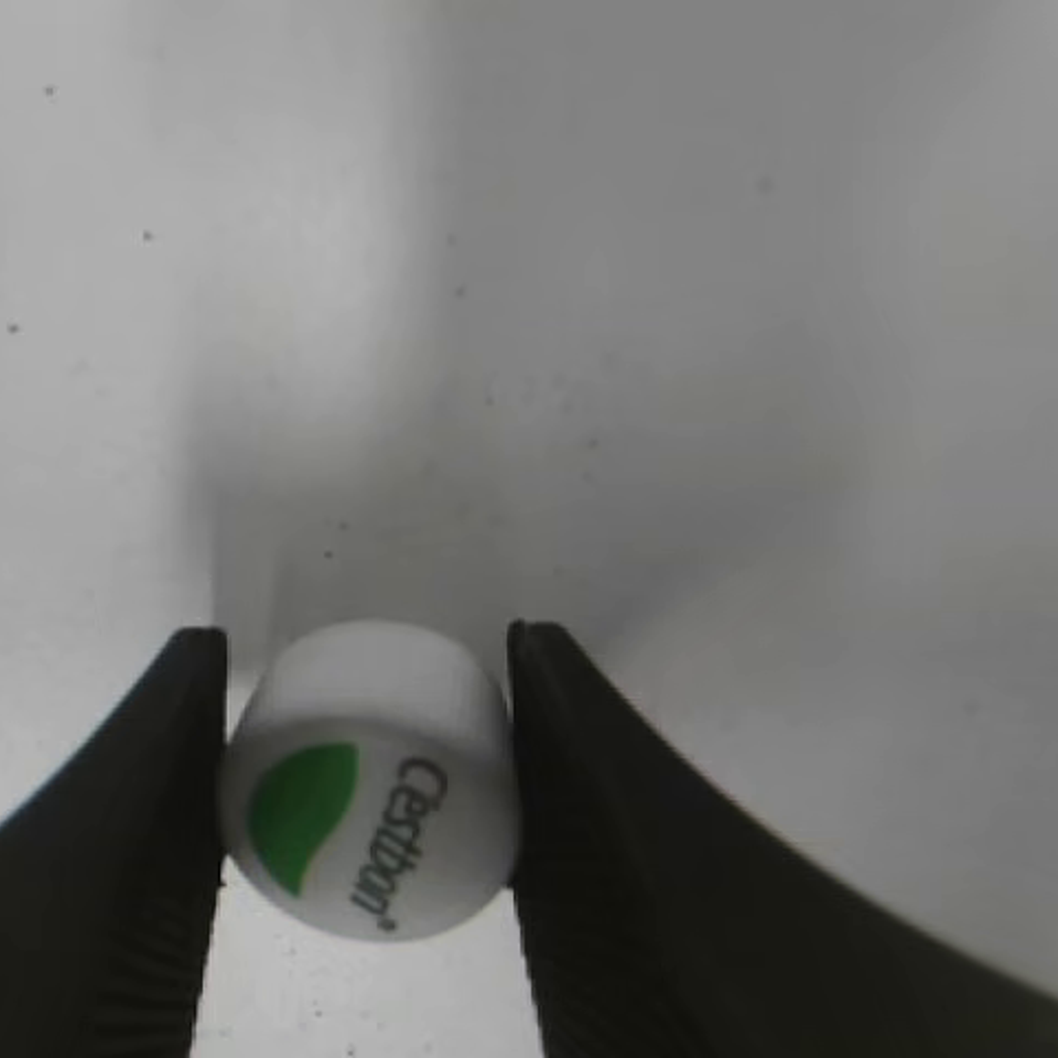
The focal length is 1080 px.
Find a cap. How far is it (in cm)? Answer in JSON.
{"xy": [369, 774], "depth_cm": 10.3}
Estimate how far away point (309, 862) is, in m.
0.107
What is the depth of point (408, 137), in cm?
11.0
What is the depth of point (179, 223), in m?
0.115
